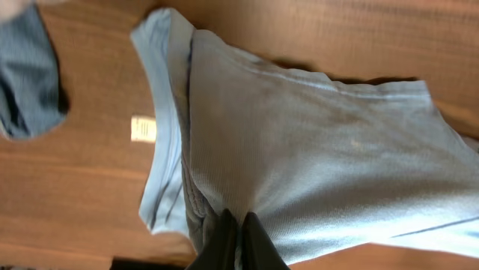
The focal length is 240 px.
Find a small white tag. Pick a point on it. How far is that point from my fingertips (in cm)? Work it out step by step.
Where the fingertips would meet: pixel (238, 221), depth: about 9.5 cm
Small white tag: pixel (144, 123), depth: about 22.7 cm
Forward = object depth - fingertip depth = 22.7 - 9.5 = 13.2 cm
Right of the fingertips: about -8.9 cm
Down from the fingertips: about -4.5 cm
Total distance = sqrt(forward^2 + right^2 + down^2) = sqrt(13.2^2 + (-8.9)^2 + (-4.5)^2) = 16.5 cm
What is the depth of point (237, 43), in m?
0.186
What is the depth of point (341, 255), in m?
0.386
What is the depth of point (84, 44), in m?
0.183
